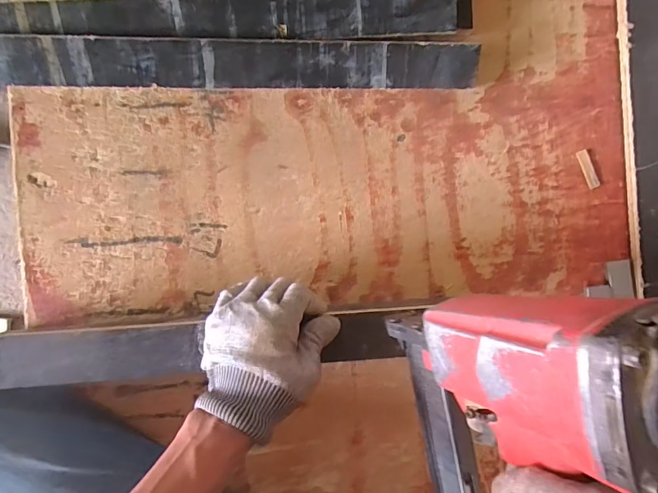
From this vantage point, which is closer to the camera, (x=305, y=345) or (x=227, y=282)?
(x=305, y=345)

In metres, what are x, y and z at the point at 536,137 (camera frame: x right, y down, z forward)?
(0.236, -0.124, 0.487)

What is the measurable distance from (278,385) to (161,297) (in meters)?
0.18

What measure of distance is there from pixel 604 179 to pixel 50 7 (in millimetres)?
613

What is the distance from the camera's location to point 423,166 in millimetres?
475

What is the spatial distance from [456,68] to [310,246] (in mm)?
245

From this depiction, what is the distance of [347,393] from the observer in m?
0.46

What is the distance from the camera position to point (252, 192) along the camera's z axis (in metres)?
0.46

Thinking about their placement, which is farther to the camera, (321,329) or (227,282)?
(227,282)

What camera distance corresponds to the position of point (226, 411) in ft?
1.11

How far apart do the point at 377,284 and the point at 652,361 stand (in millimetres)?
289

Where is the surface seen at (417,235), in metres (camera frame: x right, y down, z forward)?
(0.098, -0.012, 0.473)

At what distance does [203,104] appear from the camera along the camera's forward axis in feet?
1.49

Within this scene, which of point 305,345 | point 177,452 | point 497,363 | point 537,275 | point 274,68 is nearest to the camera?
point 497,363

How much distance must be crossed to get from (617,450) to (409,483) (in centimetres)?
32.7

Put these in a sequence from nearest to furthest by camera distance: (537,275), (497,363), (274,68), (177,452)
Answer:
(497,363), (177,452), (274,68), (537,275)

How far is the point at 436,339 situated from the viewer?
0.31m

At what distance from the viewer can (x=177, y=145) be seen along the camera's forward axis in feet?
1.47

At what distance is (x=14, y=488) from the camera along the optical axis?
355 millimetres

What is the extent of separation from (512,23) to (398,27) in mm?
142

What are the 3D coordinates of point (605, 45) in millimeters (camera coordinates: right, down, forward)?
(323, -235, 499)

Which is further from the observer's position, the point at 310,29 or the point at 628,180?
the point at 628,180

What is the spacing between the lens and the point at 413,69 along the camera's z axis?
453mm
